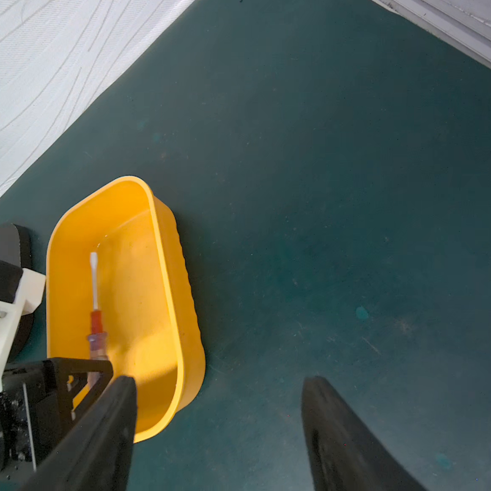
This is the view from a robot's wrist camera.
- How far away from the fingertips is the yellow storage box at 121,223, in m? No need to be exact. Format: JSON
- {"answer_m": 0.33}
